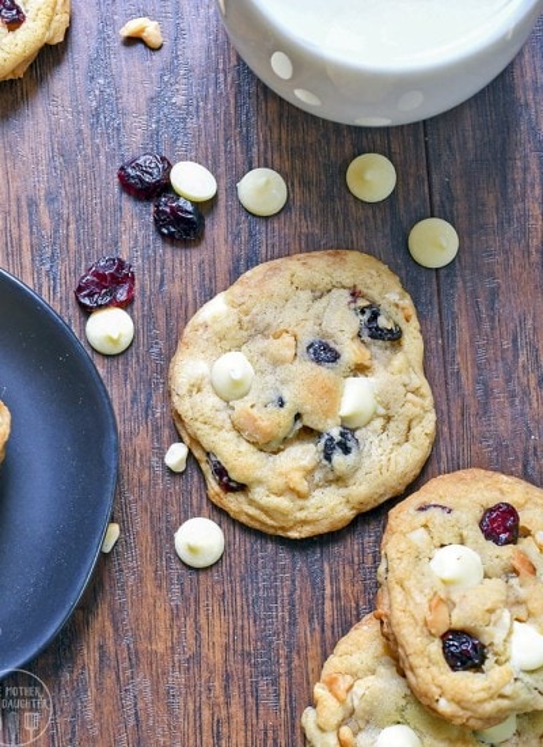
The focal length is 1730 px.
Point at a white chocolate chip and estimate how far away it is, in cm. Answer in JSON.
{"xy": [458, 567], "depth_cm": 37.7}
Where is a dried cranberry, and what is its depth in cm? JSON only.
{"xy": [106, 284], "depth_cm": 39.9}
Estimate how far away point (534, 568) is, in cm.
38.3
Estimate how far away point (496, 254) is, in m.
0.41
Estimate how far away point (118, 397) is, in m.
0.40
